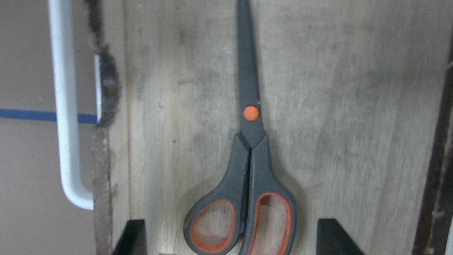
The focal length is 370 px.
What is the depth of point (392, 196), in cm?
26.2
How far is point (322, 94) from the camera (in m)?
0.252
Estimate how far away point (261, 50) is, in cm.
25.0
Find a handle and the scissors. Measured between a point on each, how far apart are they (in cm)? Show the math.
Handle: at (214, 222), depth ≈ 28.8 cm
Scissors: at (249, 200), depth ≈ 26.8 cm
Gap across the image ≈ 3.2 cm
Depth gap = 28.8 - 26.8 = 2.0 cm
Total distance = √(gap across the image² + depth gap²) = √(3.2² + 2.0²) = 3.8 cm
